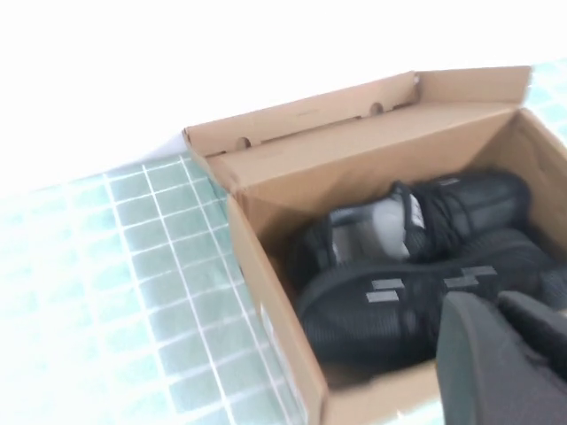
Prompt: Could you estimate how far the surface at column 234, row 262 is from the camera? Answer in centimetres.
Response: The camera is 59.2 cm from the surface at column 234, row 262.

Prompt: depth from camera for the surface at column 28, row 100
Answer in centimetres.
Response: Looks like 57.2 cm.

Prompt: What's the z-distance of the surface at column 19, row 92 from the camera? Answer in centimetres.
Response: I'd estimate 56.2 cm.

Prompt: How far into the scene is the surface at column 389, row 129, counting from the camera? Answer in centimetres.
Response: Close to 57.9 cm.

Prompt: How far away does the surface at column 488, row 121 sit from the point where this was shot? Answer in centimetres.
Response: 55.2 cm from the camera.

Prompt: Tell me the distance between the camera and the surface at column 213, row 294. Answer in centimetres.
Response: 56.9 cm from the camera.

